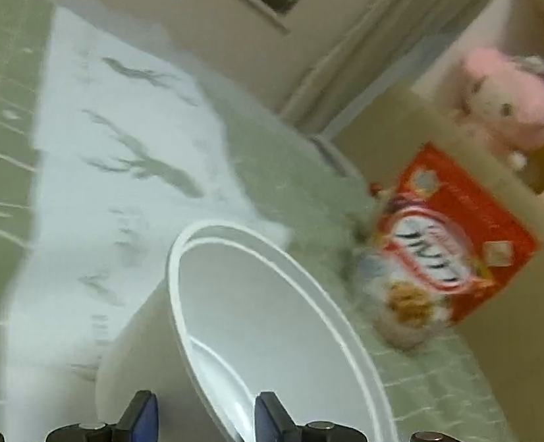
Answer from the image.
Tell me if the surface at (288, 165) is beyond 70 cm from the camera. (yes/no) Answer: Yes
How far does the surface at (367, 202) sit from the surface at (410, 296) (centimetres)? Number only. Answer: 52.9
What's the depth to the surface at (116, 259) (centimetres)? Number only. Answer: 31.7
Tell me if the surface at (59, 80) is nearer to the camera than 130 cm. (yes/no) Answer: Yes
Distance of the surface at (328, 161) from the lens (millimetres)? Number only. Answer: 1322
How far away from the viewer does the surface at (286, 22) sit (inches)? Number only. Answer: 80.9
